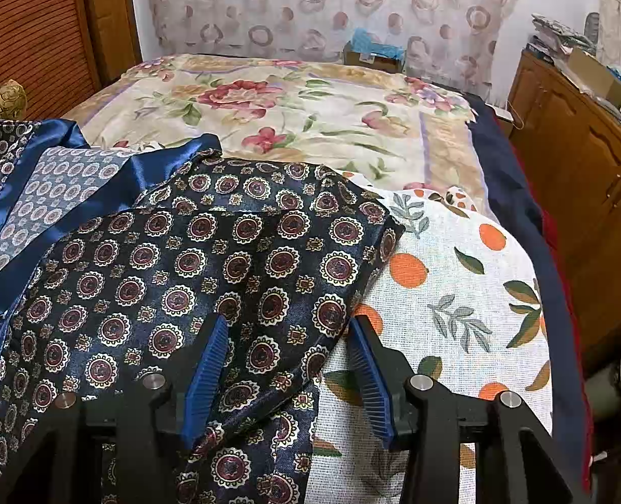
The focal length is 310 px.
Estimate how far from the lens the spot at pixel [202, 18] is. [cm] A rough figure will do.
I'd estimate 156 centimetres.
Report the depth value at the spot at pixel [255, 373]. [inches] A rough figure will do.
The depth is 4 inches.
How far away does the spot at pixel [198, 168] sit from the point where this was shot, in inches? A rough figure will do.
7 inches from the camera.
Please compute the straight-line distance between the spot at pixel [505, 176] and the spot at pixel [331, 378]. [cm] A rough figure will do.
Looks like 81 centimetres.
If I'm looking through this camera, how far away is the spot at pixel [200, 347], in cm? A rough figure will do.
The spot at pixel [200, 347] sits about 9 centimetres away.
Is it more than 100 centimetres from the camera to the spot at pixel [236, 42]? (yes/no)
Yes
